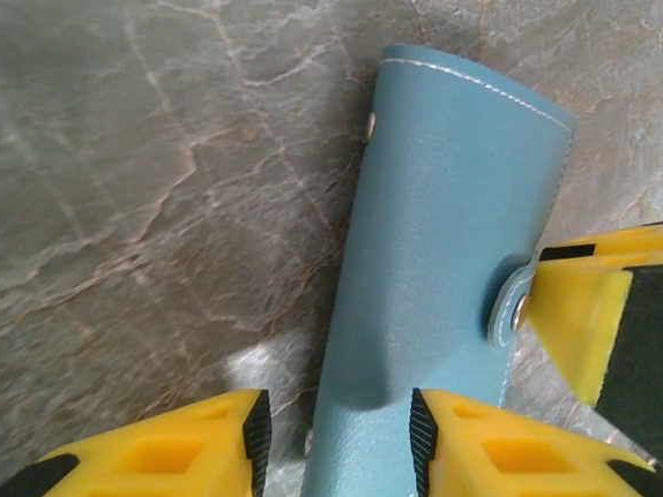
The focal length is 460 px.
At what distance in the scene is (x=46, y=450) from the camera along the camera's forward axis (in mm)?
79

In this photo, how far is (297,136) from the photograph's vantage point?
0.091 meters

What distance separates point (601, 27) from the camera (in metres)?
0.144

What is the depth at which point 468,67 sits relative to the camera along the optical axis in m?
0.086

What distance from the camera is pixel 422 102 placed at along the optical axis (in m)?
0.084

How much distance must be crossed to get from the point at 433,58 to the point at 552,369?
162 millimetres

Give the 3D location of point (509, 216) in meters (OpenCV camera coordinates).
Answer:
(0.042, -0.008, 0.105)

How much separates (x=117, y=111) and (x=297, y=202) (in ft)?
0.125

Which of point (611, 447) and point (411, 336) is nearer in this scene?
point (611, 447)

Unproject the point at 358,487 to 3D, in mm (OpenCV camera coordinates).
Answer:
(6, 55, 104)

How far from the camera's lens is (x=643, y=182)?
199mm

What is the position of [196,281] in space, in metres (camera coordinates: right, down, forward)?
(-0.026, 0.006, 0.087)

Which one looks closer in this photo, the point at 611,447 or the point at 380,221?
the point at 611,447

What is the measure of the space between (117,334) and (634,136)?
198mm

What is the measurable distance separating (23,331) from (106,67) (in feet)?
0.143

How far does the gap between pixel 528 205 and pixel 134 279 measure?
89 mm

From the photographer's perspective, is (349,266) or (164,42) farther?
(349,266)

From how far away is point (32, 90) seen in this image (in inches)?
2.51

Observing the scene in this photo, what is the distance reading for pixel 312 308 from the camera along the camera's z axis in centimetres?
10.6

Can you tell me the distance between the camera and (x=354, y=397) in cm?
9.7

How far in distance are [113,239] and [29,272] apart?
0.043 feet
